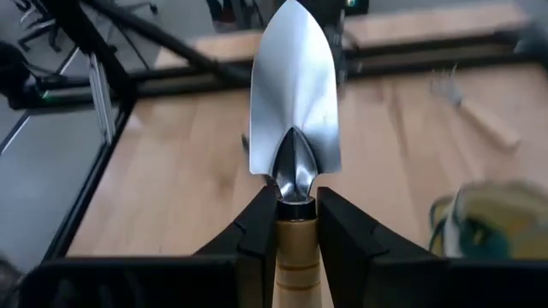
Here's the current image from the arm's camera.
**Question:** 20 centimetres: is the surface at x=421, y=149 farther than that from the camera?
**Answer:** Yes

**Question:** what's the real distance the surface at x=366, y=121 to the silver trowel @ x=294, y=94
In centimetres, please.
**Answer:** 35.8

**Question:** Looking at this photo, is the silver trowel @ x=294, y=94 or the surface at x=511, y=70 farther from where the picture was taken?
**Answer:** surface at x=511, y=70

